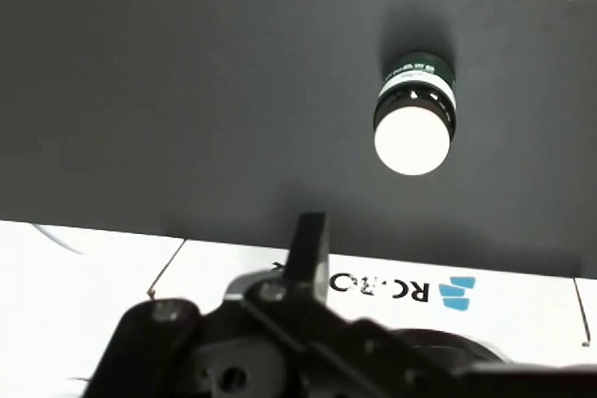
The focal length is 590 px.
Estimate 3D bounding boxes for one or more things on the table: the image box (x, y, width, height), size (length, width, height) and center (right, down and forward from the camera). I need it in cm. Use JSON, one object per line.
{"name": "dark bottle with white cap", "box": [373, 52, 84, 123], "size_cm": [5.6, 5.5, 12.2], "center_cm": [9.4, -7.7, 46.0]}

